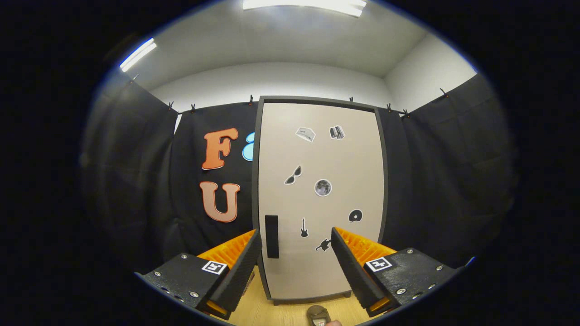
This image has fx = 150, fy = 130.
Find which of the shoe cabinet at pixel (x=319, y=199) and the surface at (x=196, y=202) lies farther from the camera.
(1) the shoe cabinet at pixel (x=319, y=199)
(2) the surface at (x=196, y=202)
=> (2) the surface at (x=196, y=202)
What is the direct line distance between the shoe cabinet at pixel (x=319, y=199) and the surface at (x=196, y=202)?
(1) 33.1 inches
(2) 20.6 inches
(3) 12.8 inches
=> (1) 33.1 inches
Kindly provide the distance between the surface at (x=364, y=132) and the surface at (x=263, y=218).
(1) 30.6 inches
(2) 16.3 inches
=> (2) 16.3 inches
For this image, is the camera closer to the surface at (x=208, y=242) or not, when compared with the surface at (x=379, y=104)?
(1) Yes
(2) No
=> (1) Yes
